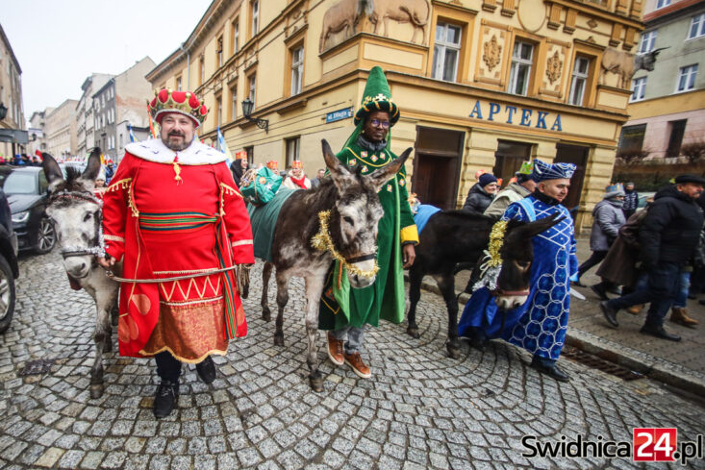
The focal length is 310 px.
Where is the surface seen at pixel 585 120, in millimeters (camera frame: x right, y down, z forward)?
(8835, -4359, 11919)

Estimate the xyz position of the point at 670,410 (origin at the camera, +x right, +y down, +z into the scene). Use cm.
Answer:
(289, 160, 290)

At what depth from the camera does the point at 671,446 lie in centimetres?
245

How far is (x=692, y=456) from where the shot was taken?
2.38m

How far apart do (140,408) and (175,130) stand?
205 cm

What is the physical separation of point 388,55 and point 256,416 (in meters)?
9.20

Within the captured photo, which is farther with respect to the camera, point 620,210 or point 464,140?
point 464,140

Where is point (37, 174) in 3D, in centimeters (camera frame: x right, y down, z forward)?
(-709, -137, 681)

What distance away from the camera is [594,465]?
7.23 ft

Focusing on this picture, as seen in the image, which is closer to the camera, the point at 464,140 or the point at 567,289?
the point at 567,289

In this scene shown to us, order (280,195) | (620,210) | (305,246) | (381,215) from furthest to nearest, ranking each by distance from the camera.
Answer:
(620,210) → (280,195) → (305,246) → (381,215)

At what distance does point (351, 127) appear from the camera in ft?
29.3

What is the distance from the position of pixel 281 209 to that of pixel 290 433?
6.63 ft

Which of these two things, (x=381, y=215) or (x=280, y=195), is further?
(x=280, y=195)

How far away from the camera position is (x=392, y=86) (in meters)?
8.76

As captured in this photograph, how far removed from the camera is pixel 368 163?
8.90ft

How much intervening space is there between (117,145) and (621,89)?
139ft

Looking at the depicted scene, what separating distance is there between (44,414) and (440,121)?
1011cm

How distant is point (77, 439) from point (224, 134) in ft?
66.1

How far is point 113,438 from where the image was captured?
6.62 ft

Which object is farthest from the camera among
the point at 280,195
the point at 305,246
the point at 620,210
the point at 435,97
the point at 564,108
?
the point at 564,108

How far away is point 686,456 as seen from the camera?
2.37 m

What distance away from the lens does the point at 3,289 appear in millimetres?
3246
